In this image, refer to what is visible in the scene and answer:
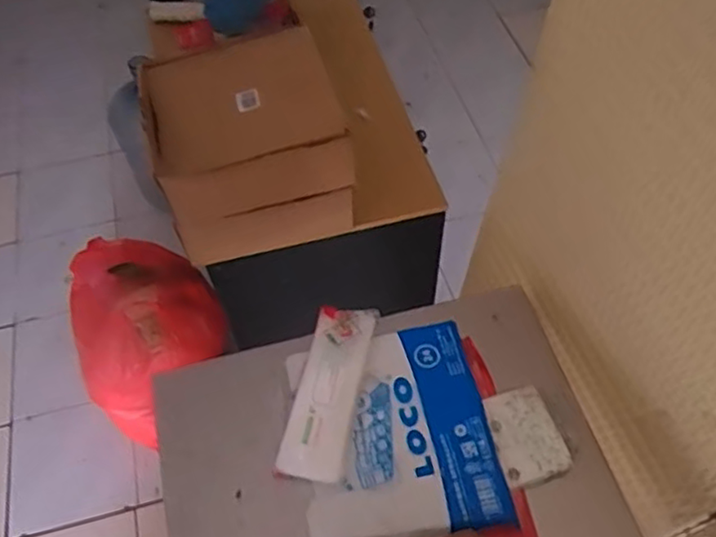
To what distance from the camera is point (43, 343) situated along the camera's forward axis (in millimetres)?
1749

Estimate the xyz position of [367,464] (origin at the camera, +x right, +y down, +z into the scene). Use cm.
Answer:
(1.1, 21.9, 71.8)

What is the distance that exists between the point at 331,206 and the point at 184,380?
32.6 cm

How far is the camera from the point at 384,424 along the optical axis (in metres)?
0.74

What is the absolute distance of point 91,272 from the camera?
4.615 feet

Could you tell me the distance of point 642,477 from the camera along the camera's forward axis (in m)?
0.75

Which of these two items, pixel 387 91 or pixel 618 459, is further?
pixel 387 91

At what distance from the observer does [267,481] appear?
728 mm

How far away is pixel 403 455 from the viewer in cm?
72.2

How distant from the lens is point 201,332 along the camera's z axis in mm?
1337

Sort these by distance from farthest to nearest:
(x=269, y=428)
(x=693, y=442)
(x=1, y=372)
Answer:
(x=1, y=372), (x=269, y=428), (x=693, y=442)

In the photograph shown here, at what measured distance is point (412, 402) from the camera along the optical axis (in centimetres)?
75.6

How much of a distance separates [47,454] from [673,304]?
148.1 cm

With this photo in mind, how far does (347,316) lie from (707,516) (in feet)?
1.45

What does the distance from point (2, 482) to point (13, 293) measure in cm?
53.2

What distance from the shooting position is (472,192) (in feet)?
7.00

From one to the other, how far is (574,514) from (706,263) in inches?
12.85

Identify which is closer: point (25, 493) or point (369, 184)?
point (369, 184)

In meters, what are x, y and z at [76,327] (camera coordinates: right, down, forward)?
(-0.602, 0.127, 1.377)

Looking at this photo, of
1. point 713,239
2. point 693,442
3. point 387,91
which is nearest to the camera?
point 713,239

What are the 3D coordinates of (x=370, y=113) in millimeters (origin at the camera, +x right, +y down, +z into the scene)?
(21, -275, 1152)

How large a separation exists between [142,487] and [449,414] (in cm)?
105.0

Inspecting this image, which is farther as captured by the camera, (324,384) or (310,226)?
(310,226)
